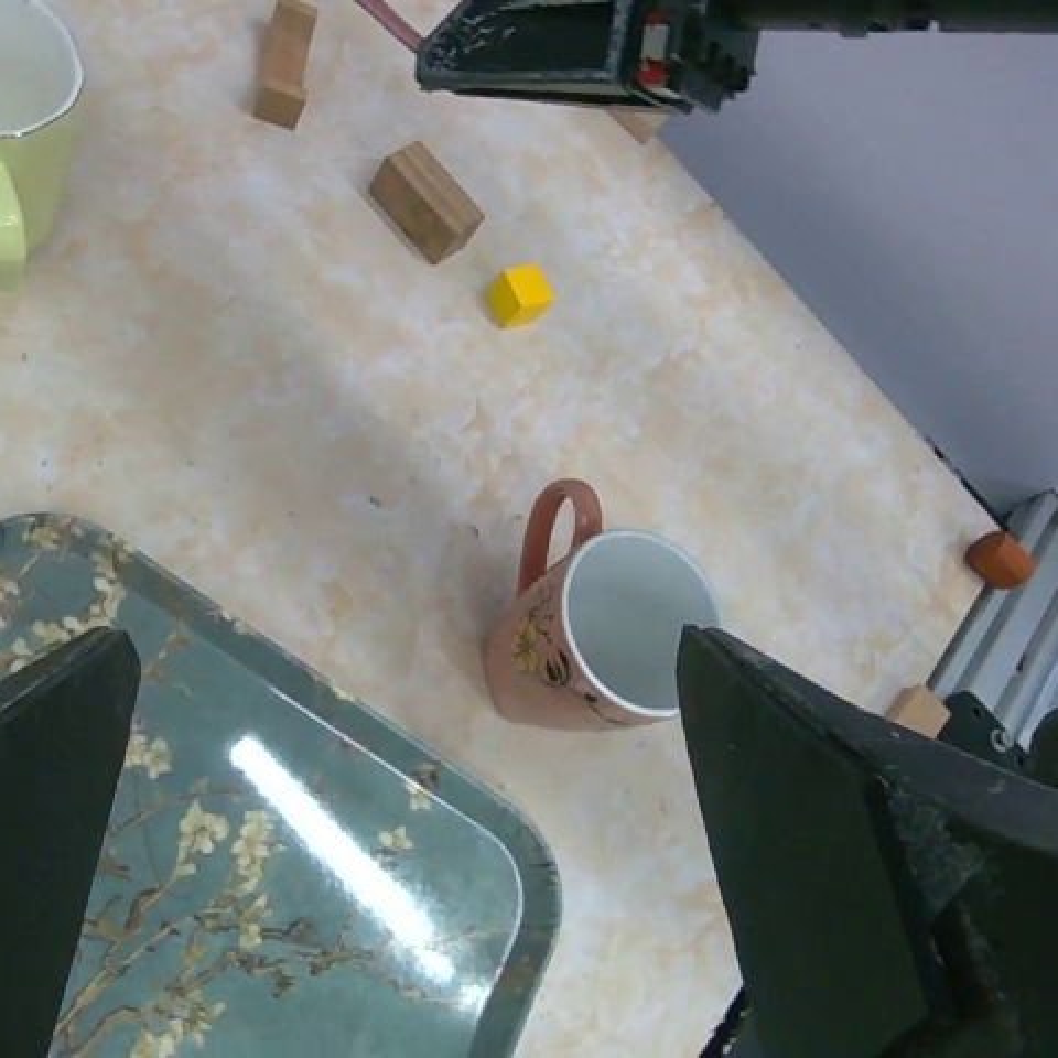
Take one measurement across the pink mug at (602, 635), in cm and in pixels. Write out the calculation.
Actual span: about 9.0 cm
Edges: (571, 728), (637, 532)
Apparent span = sqrt((637 - 571)^2 + (728 - 532)^2) = 207 px
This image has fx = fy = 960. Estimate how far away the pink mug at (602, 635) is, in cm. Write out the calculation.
Distance = focal length * actual span / apparent span = 960 * 9.0 / 207 = 41.7 cm
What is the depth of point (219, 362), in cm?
48.3
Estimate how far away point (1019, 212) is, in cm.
61.2
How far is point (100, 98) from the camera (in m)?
0.51
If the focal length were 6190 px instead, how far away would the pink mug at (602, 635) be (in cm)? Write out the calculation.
Distance = focal length * actual span / apparent span = 6190 * 9.0 / 207 = 269.1 cm
